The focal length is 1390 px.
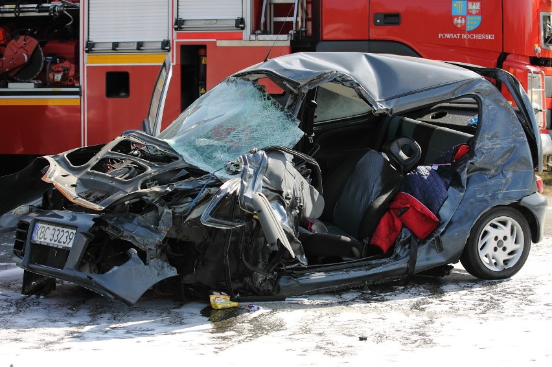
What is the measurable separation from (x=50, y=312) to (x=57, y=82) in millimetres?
10685

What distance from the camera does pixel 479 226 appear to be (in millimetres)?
9832

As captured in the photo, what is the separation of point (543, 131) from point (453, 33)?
1581mm

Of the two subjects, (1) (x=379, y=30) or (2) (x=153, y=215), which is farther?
(1) (x=379, y=30)

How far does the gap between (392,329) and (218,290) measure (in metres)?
1.42

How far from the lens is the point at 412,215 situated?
946 centimetres

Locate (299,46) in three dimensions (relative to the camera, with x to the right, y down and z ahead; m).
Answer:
(0.29, -1.67, 16.94)

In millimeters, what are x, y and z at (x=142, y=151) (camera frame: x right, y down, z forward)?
(-900, -219, 9367)

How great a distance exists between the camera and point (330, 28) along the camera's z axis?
1660cm

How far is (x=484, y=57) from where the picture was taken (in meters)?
16.2

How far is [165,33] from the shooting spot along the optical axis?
17.8 m

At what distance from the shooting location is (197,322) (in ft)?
26.7

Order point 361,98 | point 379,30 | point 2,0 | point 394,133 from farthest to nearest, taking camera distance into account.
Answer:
point 2,0 → point 379,30 → point 394,133 → point 361,98

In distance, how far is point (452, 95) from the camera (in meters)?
9.76

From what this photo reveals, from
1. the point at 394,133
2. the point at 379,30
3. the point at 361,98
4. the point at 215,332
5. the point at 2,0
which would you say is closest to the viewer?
the point at 215,332

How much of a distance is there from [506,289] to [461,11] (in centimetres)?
698

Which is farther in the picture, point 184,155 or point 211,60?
point 211,60

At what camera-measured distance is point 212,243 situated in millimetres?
8618

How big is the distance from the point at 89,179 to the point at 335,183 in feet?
8.59

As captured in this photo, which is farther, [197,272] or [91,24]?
[91,24]

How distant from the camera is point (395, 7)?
16363 millimetres

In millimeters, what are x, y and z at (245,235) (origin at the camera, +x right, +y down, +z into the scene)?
(-191, 325, 8589)

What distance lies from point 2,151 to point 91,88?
177cm
